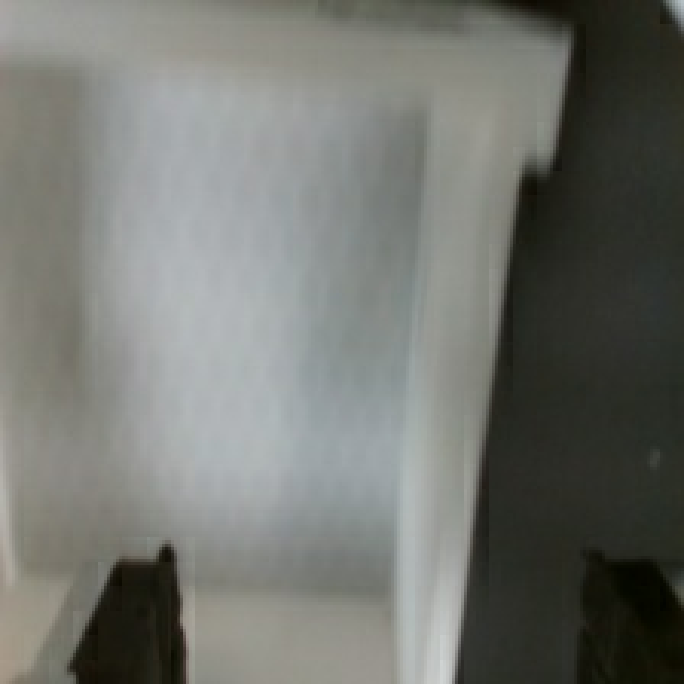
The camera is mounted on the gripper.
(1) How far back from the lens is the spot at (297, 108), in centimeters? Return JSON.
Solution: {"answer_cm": 10.5}
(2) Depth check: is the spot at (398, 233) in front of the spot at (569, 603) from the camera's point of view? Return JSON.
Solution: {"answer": true}
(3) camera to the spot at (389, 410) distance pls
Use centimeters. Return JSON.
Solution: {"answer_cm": 12.3}
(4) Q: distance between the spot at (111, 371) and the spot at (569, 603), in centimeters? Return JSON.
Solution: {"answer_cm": 12.8}
